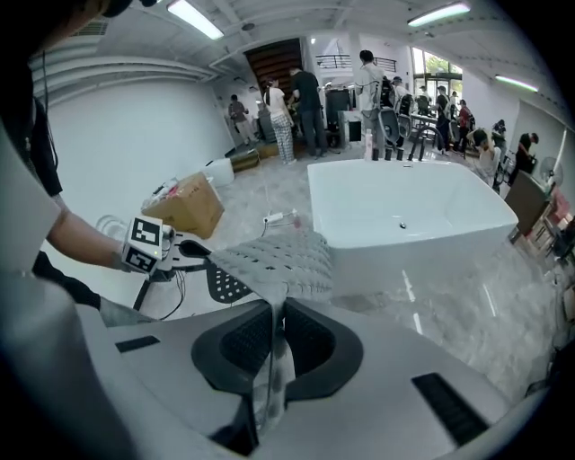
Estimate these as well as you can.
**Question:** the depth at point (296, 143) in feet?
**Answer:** 9.0

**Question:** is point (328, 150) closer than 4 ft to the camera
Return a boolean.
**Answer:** false

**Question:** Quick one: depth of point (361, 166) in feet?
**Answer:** 2.5

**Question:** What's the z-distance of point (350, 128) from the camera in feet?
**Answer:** 7.2

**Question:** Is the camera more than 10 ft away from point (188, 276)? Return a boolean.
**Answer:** false

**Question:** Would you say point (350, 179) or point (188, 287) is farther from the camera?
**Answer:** point (188, 287)

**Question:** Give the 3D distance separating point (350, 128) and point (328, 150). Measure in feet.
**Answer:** 2.1

